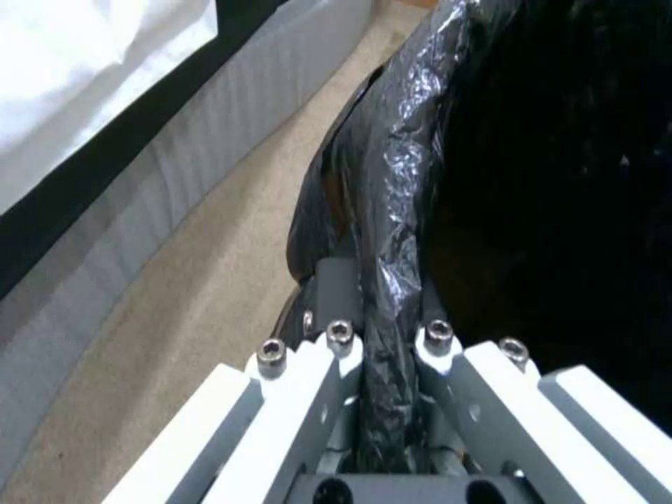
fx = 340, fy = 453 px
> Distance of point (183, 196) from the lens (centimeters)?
59cm.
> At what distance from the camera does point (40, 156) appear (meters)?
0.24m.
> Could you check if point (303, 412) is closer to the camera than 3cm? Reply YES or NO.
NO.
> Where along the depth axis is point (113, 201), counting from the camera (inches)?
18in.
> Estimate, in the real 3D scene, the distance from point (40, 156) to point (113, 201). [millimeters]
245mm.
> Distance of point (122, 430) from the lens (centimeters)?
45cm.
